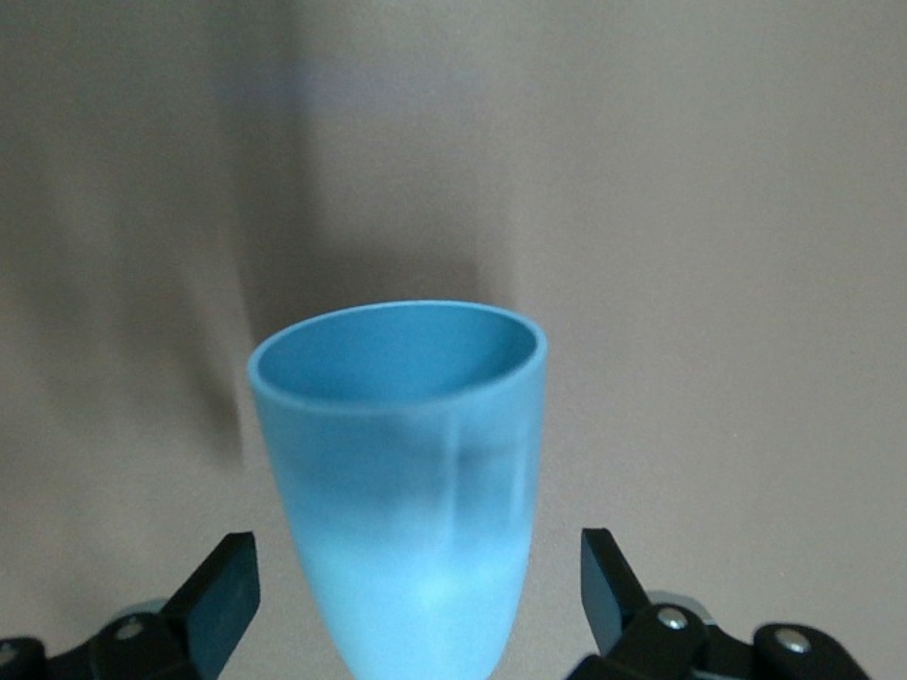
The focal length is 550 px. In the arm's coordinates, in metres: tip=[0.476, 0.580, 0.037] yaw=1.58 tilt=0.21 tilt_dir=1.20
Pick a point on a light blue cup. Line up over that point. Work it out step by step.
Light blue cup: at (398, 407)
Going straight down, the gripper lands at: (421, 541)
Offset right in the image ≈ -0.008 m
Offset up in the image ≈ 0.055 m
Image right, in the arm's axes = (cos(yaw), sin(yaw)) = (cos(1.58), sin(1.58)) = (-0.009, 1.000)
Image up, in the arm's axes = (-sin(yaw), cos(yaw)) = (-1.000, -0.009)
Move = offset right × image right + offset up × image up = -0.008 × (-0.009, 1.000) + 0.055 × (-1.000, -0.009) = (-0.055, -0.008) m
New position = tip + move = (0.476, 0.580) + (-0.055, -0.008) = (0.421, 0.572) m
Distance to move = √((-0.055)² + (-0.008)²) = 0.056 m
Lined up before moving (within 0.02 m)? 0.056 ≥ 0.02, so no
